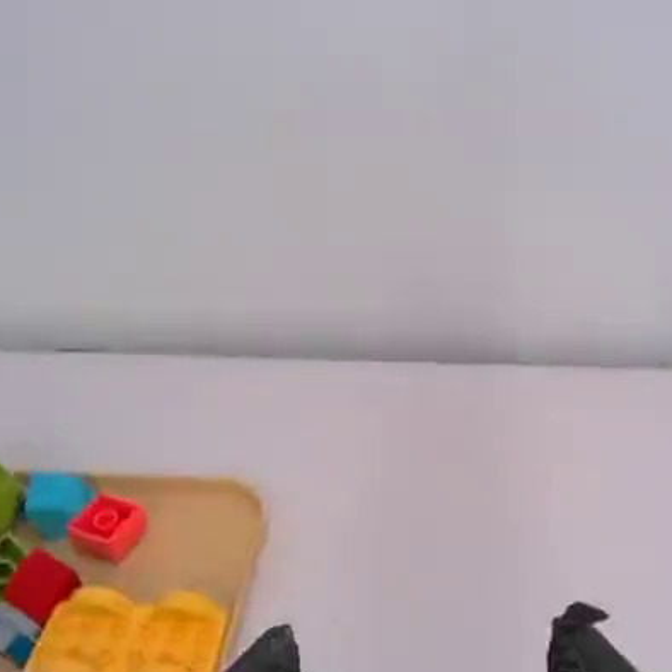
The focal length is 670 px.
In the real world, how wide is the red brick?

The red brick measures 3.2 cm across.

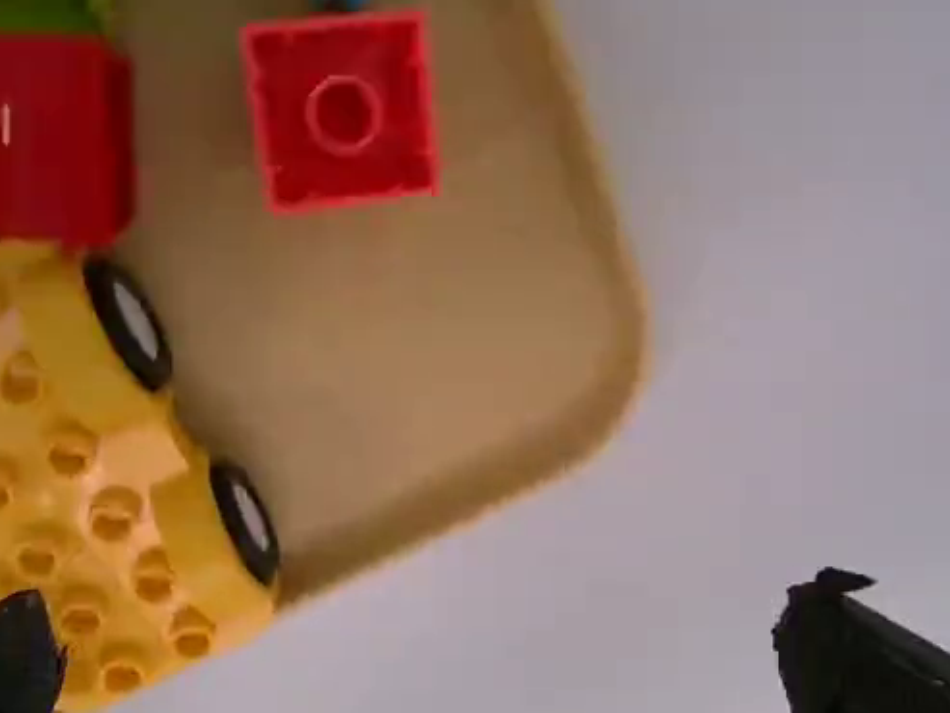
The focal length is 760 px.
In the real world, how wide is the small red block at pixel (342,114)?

The small red block at pixel (342,114) measures 3.1 cm across.

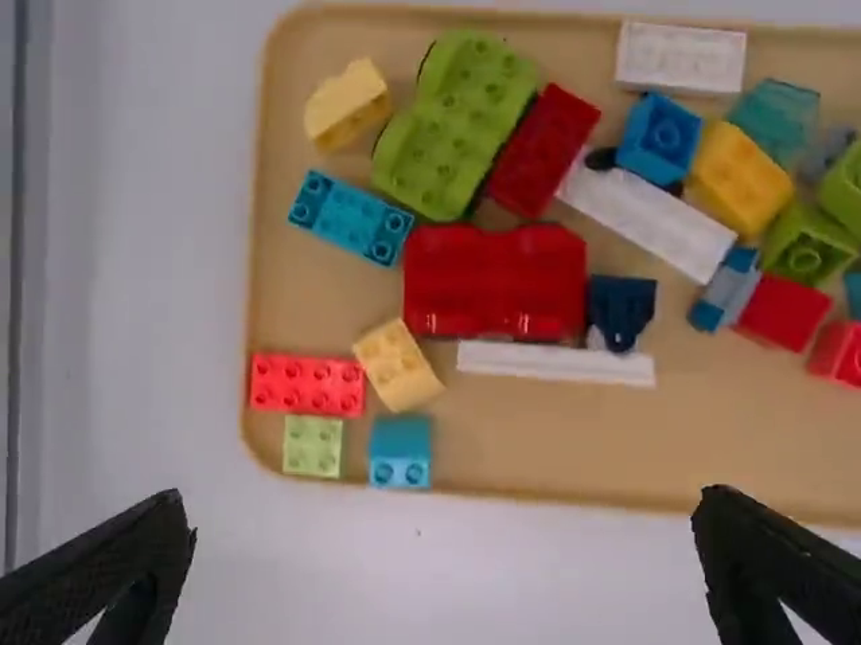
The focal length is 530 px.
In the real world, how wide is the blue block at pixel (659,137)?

The blue block at pixel (659,137) measures 3.8 cm across.

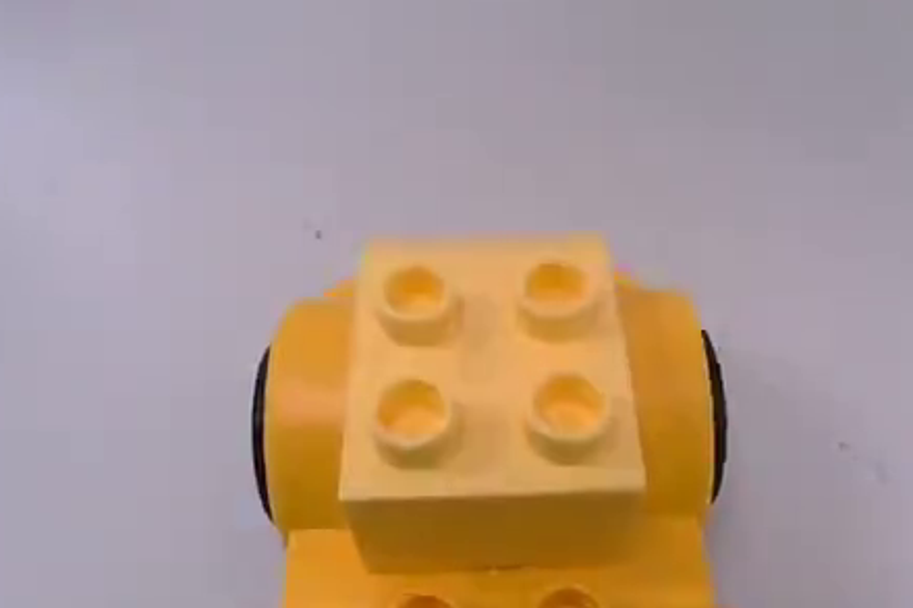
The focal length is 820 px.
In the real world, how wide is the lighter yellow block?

The lighter yellow block measures 3.0 cm across.

